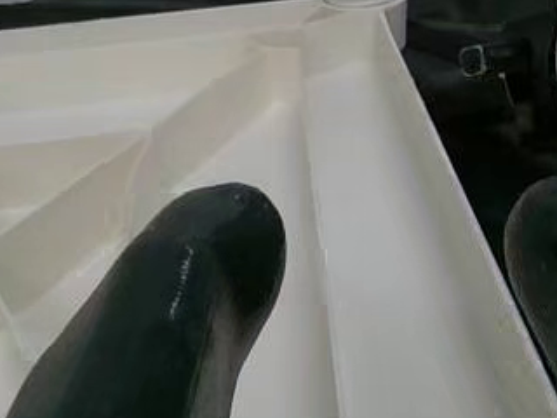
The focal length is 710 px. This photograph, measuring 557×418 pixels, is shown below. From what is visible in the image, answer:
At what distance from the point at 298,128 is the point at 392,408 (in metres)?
0.16

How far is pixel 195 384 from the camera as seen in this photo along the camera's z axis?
0.07 meters

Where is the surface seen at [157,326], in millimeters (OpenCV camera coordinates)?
(-11, 11, 67)

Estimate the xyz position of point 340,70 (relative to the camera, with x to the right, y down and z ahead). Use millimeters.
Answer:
(29, -64, 322)

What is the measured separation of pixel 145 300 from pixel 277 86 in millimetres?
263

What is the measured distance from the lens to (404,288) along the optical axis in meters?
0.20

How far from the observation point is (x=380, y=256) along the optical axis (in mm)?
214

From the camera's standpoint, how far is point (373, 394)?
0.17 m

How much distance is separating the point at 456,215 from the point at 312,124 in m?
0.11

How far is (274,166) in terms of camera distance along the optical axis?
28.7cm

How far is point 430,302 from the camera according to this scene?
19.4cm

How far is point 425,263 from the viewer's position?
0.681ft

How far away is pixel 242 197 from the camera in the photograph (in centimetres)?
9.4

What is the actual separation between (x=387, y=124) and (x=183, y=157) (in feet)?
0.27

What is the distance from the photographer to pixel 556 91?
0.29 m

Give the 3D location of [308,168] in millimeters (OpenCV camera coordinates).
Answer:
(12, -16, 271)

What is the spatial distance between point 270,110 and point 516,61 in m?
0.11
